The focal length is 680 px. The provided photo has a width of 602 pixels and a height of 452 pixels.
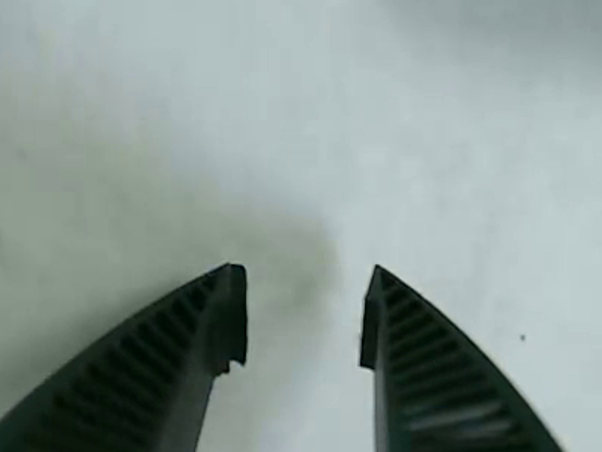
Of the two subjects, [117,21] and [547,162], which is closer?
[117,21]

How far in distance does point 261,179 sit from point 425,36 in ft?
0.15

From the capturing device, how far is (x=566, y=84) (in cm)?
14.8

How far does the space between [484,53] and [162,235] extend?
3.03 inches

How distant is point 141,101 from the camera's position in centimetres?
12.7

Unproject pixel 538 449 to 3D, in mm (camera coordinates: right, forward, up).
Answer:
(29, 86, -28)

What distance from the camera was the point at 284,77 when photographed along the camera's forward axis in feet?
0.44

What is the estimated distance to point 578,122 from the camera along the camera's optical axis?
0.489 ft

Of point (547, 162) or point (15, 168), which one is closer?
point (15, 168)

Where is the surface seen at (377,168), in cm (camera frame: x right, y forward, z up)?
(1.6, 13.8, 1.2)

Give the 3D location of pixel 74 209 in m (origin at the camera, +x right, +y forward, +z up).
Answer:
(-0.042, 0.124, 0.003)

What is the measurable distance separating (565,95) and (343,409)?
82 mm

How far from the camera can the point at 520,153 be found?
146mm

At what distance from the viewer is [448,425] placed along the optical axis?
9.0 cm

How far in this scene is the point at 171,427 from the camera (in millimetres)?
95

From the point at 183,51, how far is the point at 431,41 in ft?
0.17

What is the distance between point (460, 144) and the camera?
14.3 centimetres

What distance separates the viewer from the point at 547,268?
0.15m

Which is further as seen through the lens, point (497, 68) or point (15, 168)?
point (497, 68)

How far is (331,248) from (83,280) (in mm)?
48

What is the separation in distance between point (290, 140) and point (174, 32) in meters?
0.03
